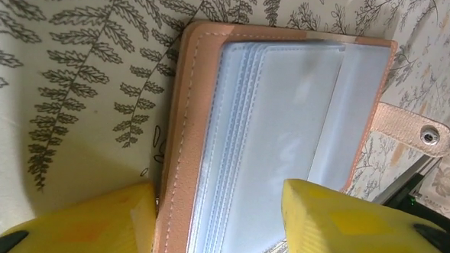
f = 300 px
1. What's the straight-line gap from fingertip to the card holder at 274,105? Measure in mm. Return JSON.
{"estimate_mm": 35}
